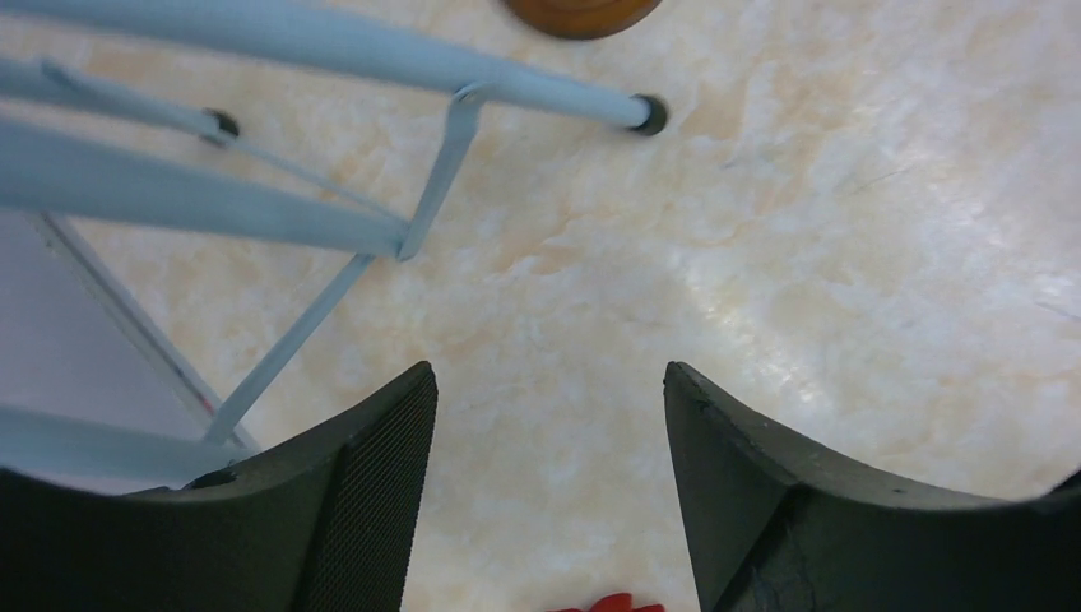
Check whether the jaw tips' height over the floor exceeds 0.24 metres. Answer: No
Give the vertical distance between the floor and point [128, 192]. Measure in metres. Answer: Relative to the floor, the height of point [128, 192] is 0.190 metres.
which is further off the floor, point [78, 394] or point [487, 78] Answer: The one that's higher is point [487, 78].
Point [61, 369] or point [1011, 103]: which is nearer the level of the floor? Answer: Of point [61, 369] and point [1011, 103], point [1011, 103] is lower.
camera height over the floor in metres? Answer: The camera is 0.297 metres above the floor.
